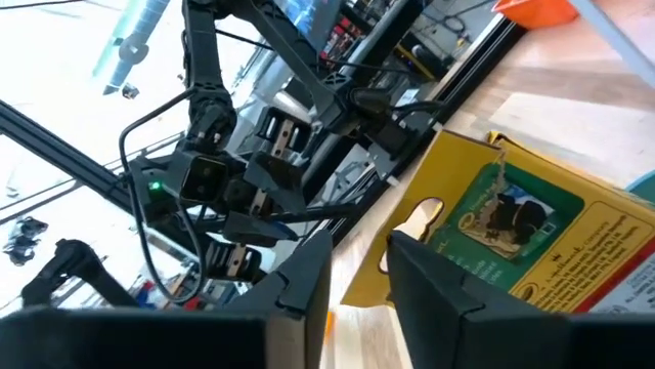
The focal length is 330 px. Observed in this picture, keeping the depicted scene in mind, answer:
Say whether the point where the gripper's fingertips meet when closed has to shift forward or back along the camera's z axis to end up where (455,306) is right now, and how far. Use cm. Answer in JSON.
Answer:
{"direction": "back", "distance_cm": 4.9}

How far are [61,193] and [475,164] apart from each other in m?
3.783

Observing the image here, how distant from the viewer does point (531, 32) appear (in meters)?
0.458

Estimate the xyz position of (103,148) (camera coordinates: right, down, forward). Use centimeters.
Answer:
(-215.0, -37.6, 316.6)

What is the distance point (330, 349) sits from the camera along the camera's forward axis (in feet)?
1.299

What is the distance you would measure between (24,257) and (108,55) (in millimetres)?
1810

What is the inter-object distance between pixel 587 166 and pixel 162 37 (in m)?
3.568

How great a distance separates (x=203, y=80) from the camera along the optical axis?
1.373ft

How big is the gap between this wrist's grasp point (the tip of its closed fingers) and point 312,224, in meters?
0.579

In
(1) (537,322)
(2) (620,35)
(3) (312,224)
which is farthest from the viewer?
(3) (312,224)

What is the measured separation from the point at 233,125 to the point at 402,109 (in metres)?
0.279

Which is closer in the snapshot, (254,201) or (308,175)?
(254,201)

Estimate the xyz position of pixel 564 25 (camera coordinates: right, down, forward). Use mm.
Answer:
(284, -195, 397)

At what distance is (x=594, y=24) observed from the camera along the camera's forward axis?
210mm

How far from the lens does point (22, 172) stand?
2.759 m

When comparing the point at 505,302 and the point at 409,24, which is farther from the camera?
the point at 409,24

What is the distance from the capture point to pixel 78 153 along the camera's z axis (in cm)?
56.8

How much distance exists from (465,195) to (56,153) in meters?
0.677

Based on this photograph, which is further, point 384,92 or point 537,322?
point 384,92

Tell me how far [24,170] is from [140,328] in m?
3.731

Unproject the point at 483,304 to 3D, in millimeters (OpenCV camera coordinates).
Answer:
(28, 21, 60)

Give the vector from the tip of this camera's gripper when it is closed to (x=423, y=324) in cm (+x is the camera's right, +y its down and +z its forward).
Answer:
(1.1, 1.2, -3.4)

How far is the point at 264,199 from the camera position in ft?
1.114

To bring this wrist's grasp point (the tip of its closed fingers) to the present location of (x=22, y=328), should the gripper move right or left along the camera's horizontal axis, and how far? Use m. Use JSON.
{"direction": "left", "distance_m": 0.044}

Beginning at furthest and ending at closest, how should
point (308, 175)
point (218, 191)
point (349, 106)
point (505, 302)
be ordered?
1. point (308, 175)
2. point (349, 106)
3. point (218, 191)
4. point (505, 302)

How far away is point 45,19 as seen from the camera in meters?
2.710

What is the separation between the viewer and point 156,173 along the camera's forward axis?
36.6cm
